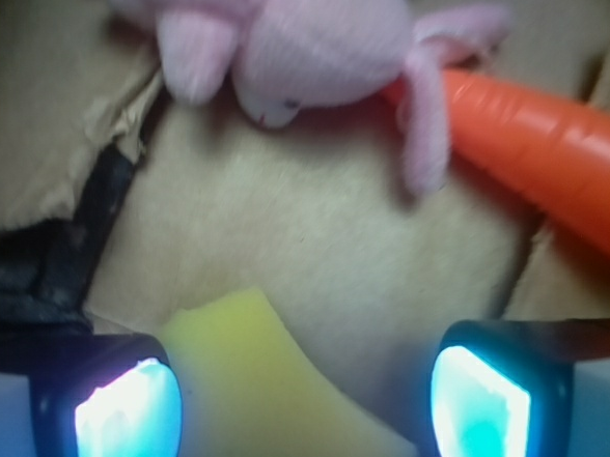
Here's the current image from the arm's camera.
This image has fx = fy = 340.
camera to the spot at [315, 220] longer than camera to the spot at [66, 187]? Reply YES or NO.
YES
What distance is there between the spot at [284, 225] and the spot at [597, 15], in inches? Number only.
4.4
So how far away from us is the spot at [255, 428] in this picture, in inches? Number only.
3.3
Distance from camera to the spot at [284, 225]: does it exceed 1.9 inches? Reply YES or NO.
YES
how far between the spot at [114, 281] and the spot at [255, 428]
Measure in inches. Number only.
2.1
